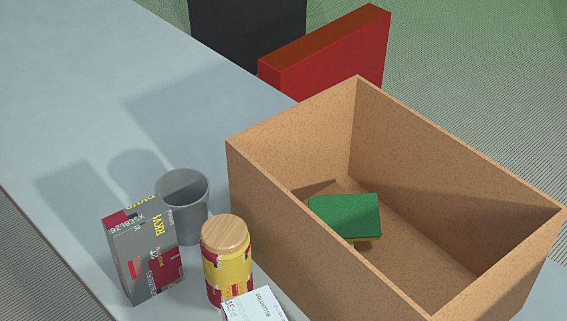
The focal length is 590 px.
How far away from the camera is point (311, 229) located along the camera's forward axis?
2.417ft

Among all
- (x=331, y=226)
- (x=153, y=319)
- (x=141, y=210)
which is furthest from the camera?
(x=331, y=226)

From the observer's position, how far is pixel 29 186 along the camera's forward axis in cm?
107.1

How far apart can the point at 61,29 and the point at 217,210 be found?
2.505ft

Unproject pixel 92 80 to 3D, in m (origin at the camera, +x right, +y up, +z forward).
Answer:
(-0.428, 0.179, 1.319)

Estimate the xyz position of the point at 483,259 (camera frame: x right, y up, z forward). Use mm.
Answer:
(303, -151, 893)

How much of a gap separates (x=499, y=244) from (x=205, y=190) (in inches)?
17.90

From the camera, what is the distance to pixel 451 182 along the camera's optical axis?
0.87m

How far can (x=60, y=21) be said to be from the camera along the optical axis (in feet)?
4.97

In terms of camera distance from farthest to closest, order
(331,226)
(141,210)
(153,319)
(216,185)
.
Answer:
(216,185) > (331,226) > (153,319) > (141,210)

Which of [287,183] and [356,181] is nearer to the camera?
[287,183]

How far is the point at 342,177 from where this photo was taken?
3.557 ft

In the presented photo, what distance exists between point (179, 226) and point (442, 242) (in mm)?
423

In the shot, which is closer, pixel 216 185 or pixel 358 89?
pixel 358 89

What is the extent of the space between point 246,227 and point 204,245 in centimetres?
6.2

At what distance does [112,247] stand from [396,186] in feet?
1.53

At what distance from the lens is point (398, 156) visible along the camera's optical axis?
3.109 feet

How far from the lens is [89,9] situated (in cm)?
156.2

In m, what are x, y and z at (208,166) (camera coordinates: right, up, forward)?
(-0.142, -0.011, 1.112)

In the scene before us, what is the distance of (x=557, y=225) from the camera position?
738mm

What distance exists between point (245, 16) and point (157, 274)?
2.02 m

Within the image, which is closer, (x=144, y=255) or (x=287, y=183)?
(x=144, y=255)

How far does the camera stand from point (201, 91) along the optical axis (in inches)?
50.76
